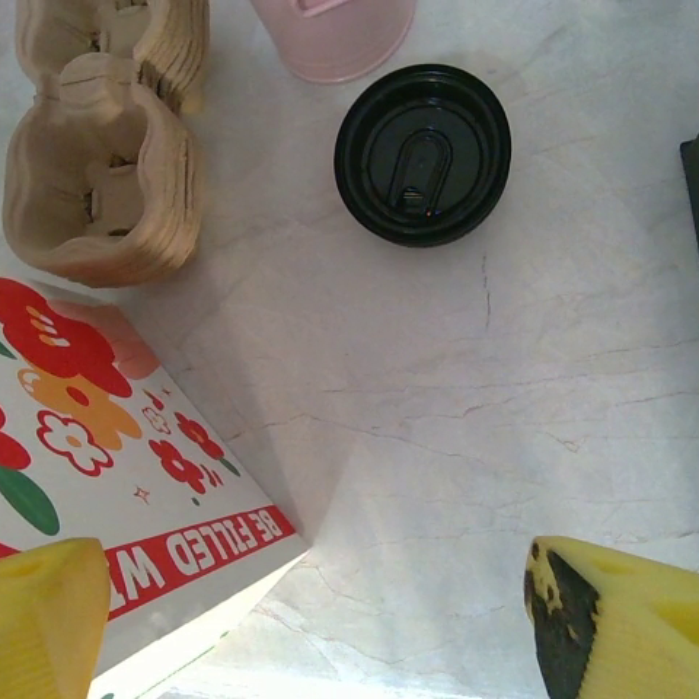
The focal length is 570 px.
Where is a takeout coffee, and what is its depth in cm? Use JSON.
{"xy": [423, 153], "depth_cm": 30.9}
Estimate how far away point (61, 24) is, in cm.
35.2
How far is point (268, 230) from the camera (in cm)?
36.4
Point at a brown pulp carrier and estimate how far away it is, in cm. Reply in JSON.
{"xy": [102, 160], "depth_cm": 35.3}
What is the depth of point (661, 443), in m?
0.278
